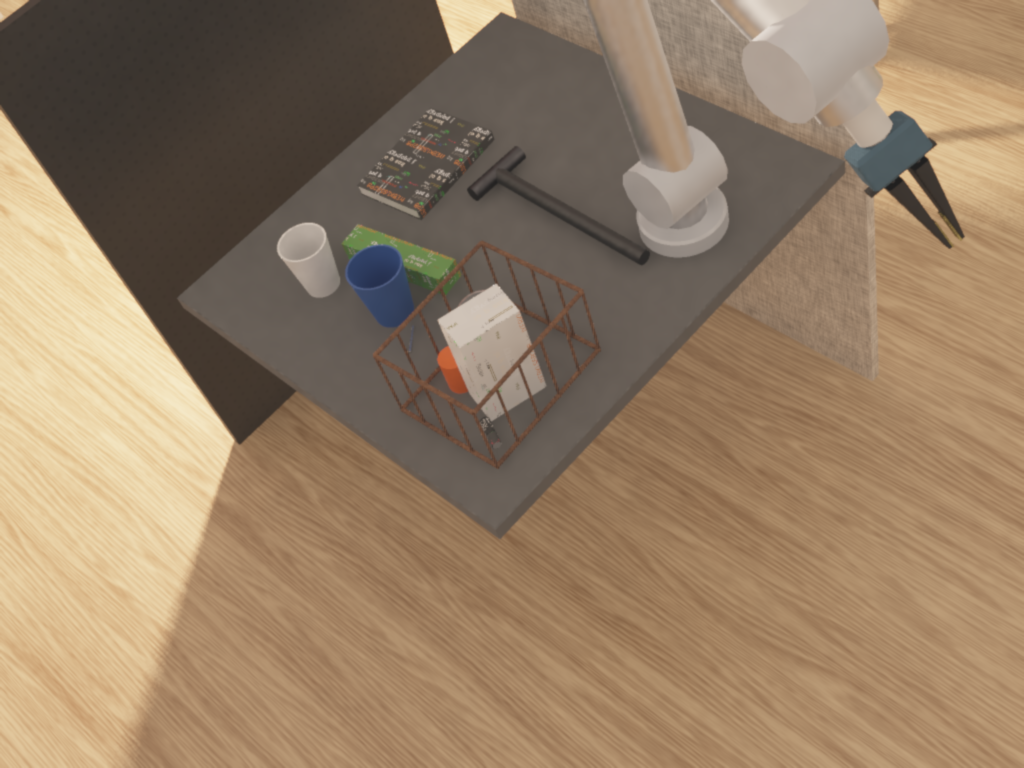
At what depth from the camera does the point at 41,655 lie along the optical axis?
2621mm

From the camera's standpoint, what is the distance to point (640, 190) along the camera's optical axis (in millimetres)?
1968

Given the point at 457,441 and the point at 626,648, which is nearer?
the point at 457,441

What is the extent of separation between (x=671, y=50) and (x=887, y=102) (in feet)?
2.965

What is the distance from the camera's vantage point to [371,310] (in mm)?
2049

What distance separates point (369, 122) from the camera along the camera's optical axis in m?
2.655

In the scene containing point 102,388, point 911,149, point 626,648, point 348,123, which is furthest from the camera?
point 102,388

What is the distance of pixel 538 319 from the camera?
79.32 inches

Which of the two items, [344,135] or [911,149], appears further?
[344,135]

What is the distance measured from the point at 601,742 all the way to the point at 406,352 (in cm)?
78.2

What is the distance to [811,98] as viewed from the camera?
4.568 feet

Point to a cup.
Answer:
(310, 258)

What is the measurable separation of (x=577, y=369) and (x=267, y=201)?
35.08 inches

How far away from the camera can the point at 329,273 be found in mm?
2118

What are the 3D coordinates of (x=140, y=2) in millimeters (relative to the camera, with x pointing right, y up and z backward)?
(-590, 606, -2164)

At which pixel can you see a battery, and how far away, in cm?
[490,432], 190.3 cm

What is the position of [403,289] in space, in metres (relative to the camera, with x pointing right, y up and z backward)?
(-0.161, 0.141, -2.028)

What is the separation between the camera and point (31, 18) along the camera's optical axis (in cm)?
204.3

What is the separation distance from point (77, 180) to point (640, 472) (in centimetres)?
112.2
